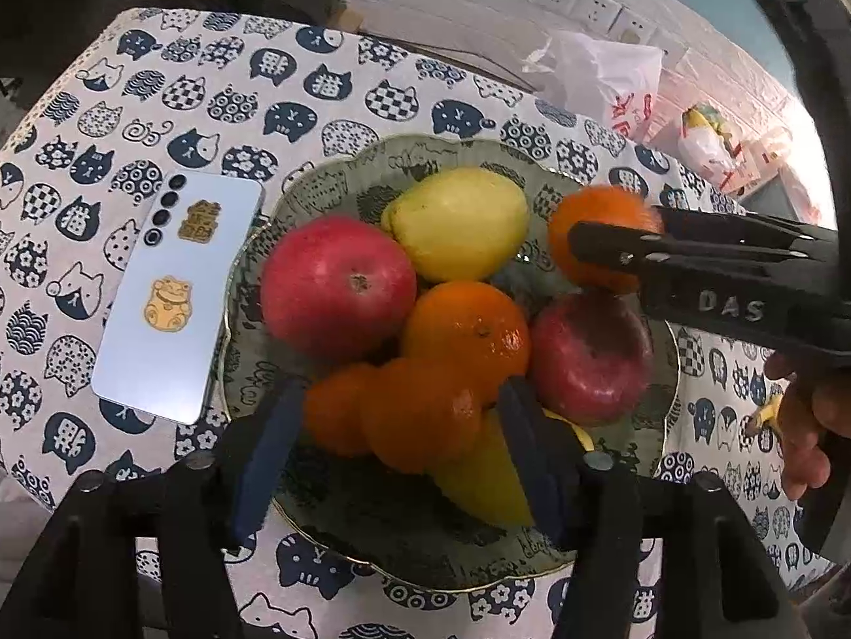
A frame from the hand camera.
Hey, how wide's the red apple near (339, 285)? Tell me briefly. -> About 2.7 inches, judging by the image.
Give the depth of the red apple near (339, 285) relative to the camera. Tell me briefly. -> Roughly 6.8 inches.
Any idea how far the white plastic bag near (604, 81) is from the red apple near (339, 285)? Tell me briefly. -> Estimated: 26.3 inches.
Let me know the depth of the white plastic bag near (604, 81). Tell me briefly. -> Approximately 22.9 inches.
